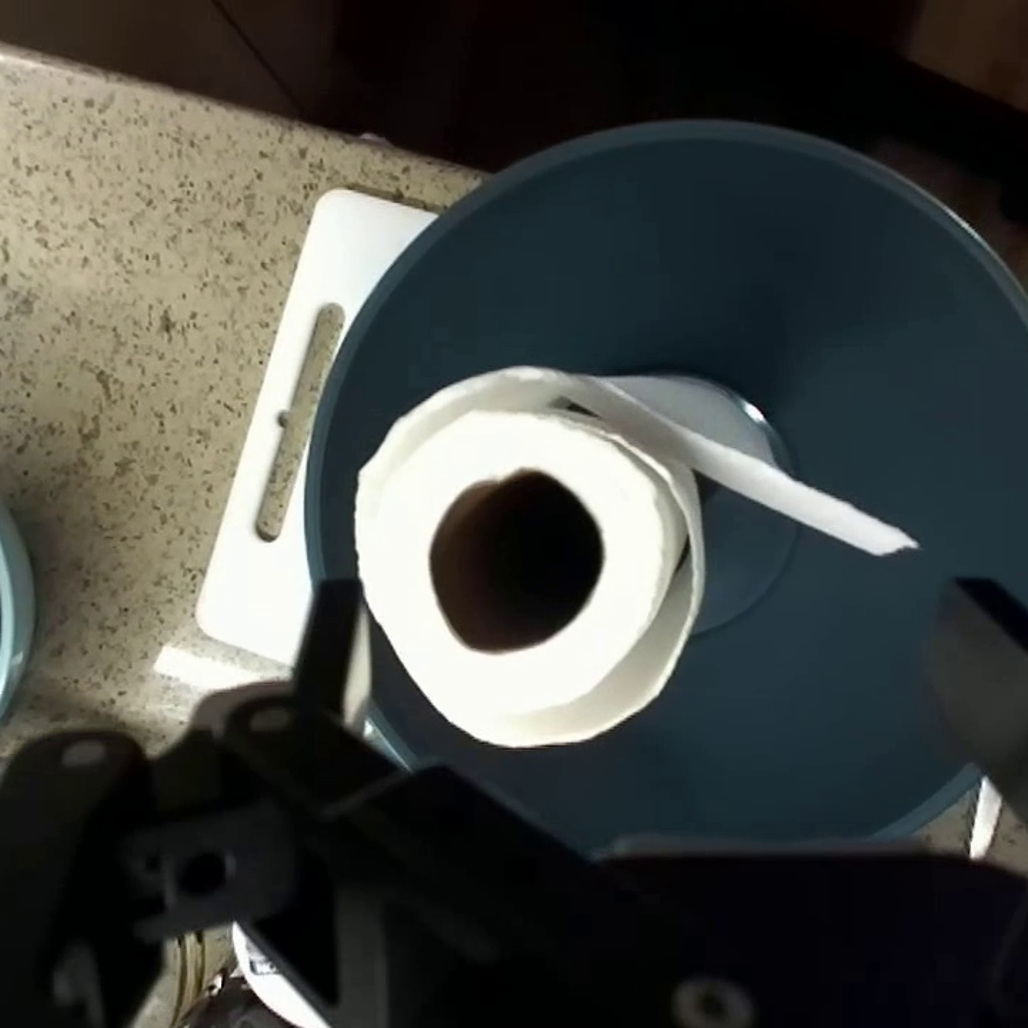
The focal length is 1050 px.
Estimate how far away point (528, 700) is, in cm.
24.1
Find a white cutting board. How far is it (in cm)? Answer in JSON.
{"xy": [361, 226], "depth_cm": 54.4}
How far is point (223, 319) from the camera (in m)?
0.56
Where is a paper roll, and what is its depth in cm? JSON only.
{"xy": [527, 511], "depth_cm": 26.3}
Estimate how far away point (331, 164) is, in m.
0.55
